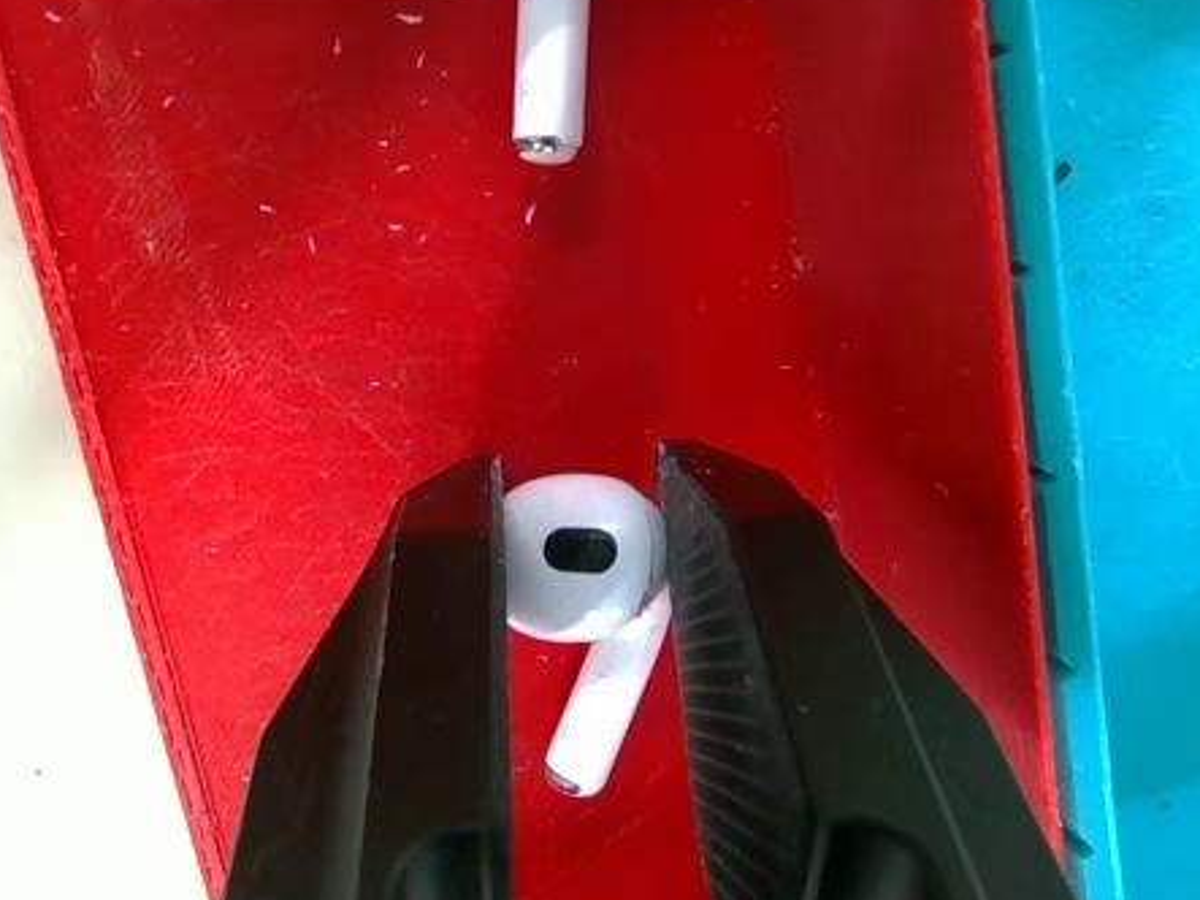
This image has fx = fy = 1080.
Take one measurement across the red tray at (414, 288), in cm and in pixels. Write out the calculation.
Physical span ≈ 9.3 cm
Edge pixels: (54, 322), (1003, 234)
Span in the image = √((1003 - 54)² + (322 - 234)²) = 953 px
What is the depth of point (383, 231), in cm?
11.8
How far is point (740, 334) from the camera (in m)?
0.13
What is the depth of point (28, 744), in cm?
12.6
